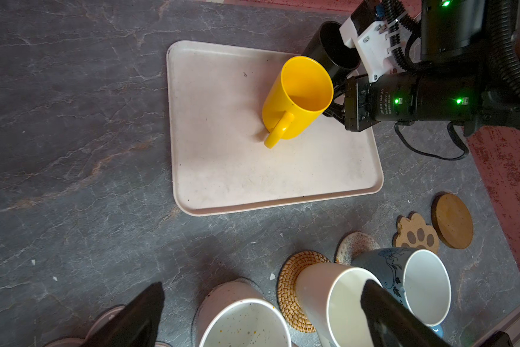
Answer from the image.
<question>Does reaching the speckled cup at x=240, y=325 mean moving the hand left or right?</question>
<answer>Left, judging by the image.</answer>
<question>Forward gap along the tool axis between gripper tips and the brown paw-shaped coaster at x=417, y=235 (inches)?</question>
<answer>9.6 in in the pointing direction.</answer>
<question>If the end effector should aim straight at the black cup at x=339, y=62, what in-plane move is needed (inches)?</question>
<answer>5.3 in right and 3.8 in up.</answer>
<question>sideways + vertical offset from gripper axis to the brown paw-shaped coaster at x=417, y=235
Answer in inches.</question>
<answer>Move 12.2 in right and 7.4 in down.</answer>
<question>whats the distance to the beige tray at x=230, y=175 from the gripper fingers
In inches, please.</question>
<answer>That's about 9.2 in.</answer>
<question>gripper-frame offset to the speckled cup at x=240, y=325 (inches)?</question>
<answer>You'd move 1.1 in left, 7.6 in down and 3.7 in forward.</answer>
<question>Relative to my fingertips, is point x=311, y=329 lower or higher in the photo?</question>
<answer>In the photo, point x=311, y=329 appears lower than the fingertips.</answer>
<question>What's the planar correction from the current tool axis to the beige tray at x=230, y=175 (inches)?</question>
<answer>The in-plane displacement from the gripper axis to the beige tray at x=230, y=175 amounts to 1.9 in left and 2.0 in down.</answer>
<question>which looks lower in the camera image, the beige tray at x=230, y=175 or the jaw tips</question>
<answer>In the camera image, the jaw tips appear lower than the beige tray at x=230, y=175.</answer>
